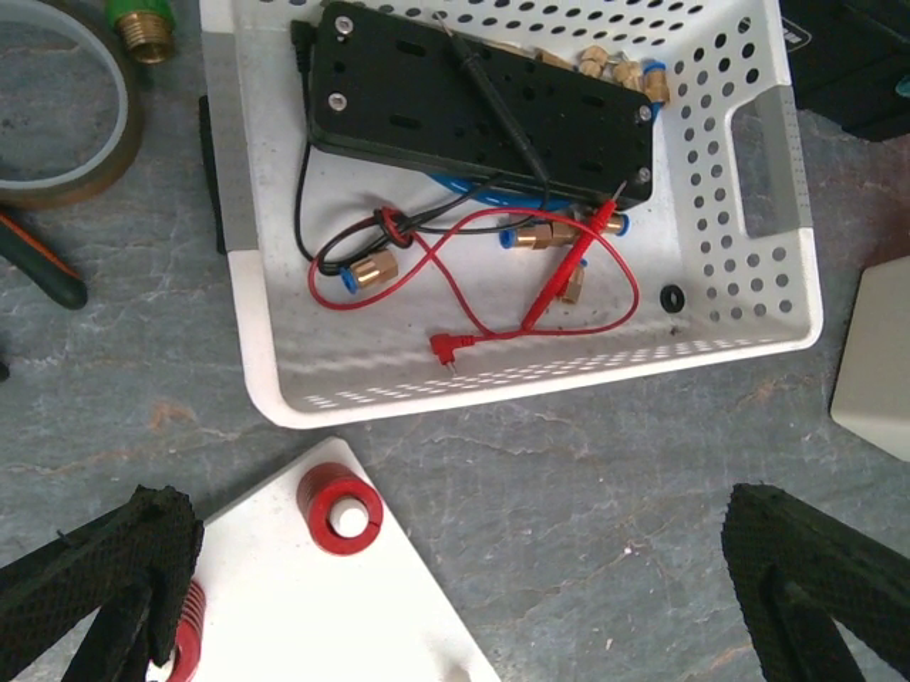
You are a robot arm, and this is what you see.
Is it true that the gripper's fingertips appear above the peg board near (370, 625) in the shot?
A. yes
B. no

A

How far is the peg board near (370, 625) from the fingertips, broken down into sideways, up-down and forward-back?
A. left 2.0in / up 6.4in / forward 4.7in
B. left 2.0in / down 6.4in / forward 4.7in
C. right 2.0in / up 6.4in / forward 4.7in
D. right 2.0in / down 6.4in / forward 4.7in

B

